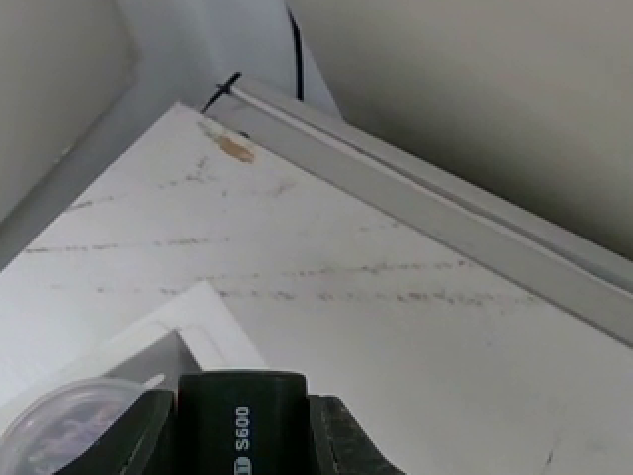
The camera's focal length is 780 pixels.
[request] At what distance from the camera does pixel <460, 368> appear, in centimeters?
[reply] 35.5 cm
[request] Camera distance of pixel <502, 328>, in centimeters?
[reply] 36.3 cm
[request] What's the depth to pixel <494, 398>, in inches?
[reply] 13.5 in
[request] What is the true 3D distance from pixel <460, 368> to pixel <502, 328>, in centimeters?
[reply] 2.8 cm
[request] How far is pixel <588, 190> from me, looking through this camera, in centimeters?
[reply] 40.1 cm
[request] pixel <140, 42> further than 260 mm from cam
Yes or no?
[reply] yes
